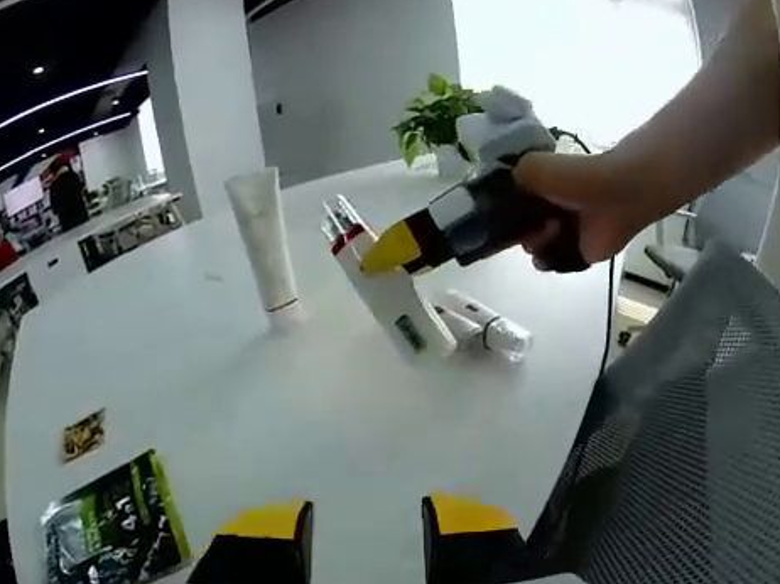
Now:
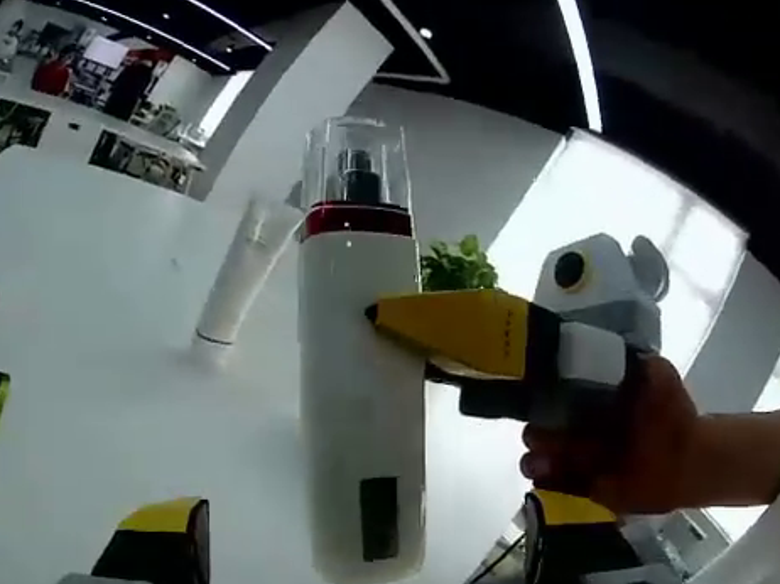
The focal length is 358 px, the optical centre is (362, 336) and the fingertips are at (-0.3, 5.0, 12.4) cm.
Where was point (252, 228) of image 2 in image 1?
[246, 207]
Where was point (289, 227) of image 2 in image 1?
[273, 182]
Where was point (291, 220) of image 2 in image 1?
[271, 176]
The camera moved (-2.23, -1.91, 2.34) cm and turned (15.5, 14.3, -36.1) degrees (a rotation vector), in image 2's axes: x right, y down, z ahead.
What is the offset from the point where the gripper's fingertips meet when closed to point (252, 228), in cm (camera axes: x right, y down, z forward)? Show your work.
Match in image 1: (246, 207)
Lens distortion: too large to triangulate
Depth by eye ≈ 30.6 cm
Right of the camera ≈ -10.1 cm
Down from the camera ≈ -9.9 cm
Offset = (right, down, depth) - fingertips = (-10.1, -9.9, 30.6) - (-0.3, 5.0, 12.4) = (-9.8, -14.9, 18.2) cm
Would closing now pinch that exact spot? no
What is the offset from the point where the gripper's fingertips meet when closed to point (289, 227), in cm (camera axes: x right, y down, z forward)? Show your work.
Match in image 1: (273, 182)
Lens distortion: too large to triangulate
Depth by eye ≈ 32.7 cm
Right of the camera ≈ -7.0 cm
Down from the camera ≈ -10.5 cm
Offset = (right, down, depth) - fingertips = (-7.0, -10.5, 32.7) - (-0.3, 5.0, 12.4) = (-6.7, -15.5, 20.3) cm
Would closing now pinch that exact spot? no
